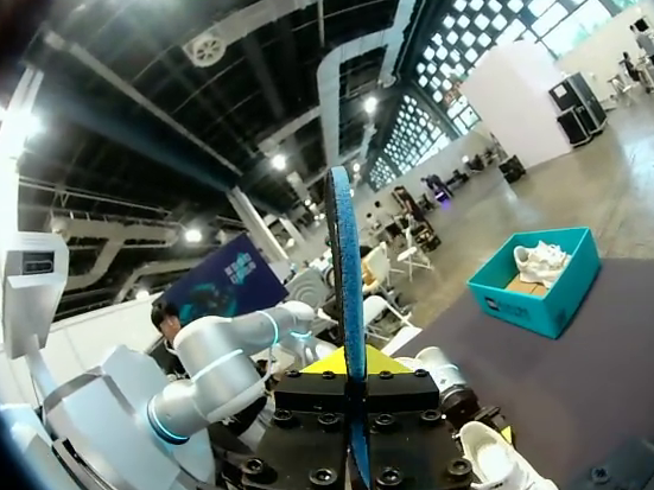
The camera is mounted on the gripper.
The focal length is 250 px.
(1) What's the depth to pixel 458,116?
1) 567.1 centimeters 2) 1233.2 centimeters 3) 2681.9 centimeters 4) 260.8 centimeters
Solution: 1)
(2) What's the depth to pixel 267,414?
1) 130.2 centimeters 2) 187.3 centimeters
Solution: 1)
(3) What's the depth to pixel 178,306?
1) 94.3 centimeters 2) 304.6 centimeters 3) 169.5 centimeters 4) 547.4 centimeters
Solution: 3)
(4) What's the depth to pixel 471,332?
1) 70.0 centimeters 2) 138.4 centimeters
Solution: 1)
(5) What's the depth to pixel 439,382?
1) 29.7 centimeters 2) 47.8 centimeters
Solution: 2)
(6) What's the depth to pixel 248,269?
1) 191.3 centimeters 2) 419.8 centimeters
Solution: 1)
